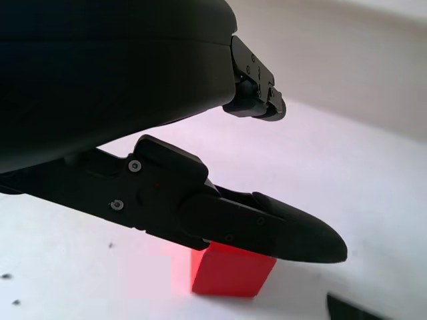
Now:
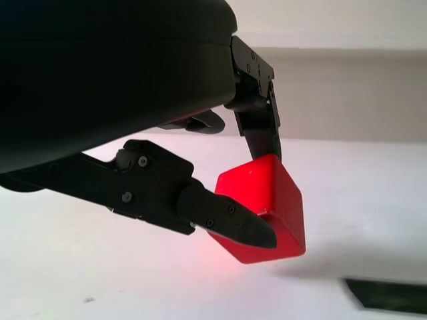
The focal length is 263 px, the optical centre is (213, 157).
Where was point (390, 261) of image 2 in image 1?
[393, 301]
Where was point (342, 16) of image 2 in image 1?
out of view
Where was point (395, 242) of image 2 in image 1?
[408, 284]
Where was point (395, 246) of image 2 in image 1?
[406, 288]
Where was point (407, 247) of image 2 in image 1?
[418, 293]
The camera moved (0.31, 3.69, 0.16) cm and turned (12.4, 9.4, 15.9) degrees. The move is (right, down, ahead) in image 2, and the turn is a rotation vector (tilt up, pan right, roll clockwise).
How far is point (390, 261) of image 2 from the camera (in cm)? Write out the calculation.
In image 1: (393, 301)
Lens distortion: small
Corrected for the turn = (393, 301) rotated by (-12.4, -9.4, -15.9) degrees = (393, 310)
Shift in y = 310 - 261 = 49 px
Pixels from centre = 310 - 157 = 153 px
Depth = (focal length * move down - pixels from centre * move ahead) / shift = (263 * 3.69 - 153 * 0.16) / 49 = (970.47 - 24.48) / 49 = 945.99 / 49 = 19.3 cm
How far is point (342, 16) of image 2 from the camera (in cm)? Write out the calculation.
In image 1: out of view, so can't triangulate
Depth ~ 41.6 cm
